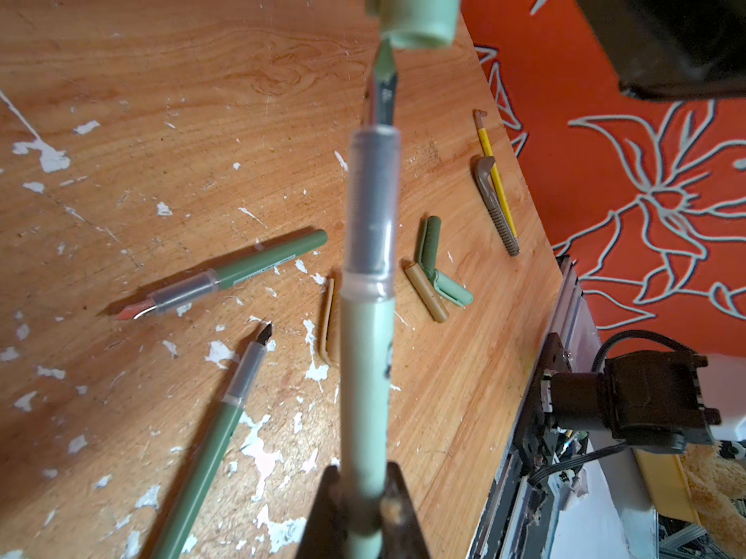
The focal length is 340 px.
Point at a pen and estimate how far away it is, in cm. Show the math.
Location: (214, 279)
Opposite edges: (116, 318), (327, 236)
Apparent size = √((327 − 116)² + (318 − 236)²) = 226 px
Actual size ≈ 12.2 cm
Depth = focal length × actual size ÷ apparent size = 340 × 12.2 ÷ 226 = 18.4 cm
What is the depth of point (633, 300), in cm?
60.9
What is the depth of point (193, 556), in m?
0.149
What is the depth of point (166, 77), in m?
0.180
